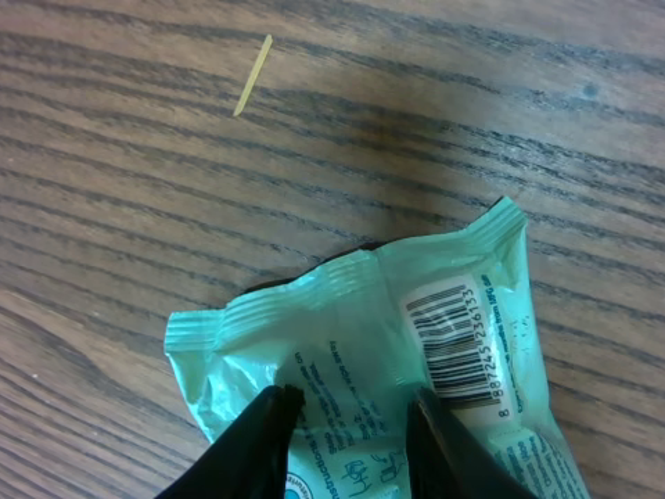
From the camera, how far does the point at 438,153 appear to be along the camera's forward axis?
0.102m

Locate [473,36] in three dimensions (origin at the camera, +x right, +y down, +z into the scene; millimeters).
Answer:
(31, -47, 97)

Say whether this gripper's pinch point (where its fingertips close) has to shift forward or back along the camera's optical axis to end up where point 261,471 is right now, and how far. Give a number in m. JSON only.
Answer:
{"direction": "back", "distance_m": 0.022}

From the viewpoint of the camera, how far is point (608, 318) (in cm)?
10.1

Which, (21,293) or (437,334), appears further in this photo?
(21,293)

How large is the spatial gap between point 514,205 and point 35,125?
4.77 inches

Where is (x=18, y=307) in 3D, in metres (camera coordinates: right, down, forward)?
(-0.087, 0.016, 0.127)

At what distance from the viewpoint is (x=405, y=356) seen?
3.74 inches

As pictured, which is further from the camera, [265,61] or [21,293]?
[21,293]

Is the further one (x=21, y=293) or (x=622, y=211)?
(x=21, y=293)

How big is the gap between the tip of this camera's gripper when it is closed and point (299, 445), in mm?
13

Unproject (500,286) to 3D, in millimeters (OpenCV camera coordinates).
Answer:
(36, 8, 95)

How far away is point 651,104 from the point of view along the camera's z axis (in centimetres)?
9.3

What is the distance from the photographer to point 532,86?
96 millimetres

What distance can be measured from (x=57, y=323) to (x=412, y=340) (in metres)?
0.097

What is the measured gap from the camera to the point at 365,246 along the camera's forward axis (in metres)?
0.107

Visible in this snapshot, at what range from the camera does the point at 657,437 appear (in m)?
0.103

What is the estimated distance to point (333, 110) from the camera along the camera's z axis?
0.104 meters

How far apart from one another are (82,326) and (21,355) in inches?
0.87

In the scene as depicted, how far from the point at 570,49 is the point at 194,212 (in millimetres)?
94

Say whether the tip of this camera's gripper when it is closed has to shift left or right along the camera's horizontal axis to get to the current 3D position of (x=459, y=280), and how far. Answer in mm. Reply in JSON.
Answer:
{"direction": "right", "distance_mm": 24}

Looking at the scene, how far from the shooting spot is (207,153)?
11.1 cm

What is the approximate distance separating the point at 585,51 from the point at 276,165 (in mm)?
73

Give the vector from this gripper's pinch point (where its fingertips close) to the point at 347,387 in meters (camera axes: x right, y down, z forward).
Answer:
(0.000, -0.005, 0.001)

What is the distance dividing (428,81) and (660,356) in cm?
8.2
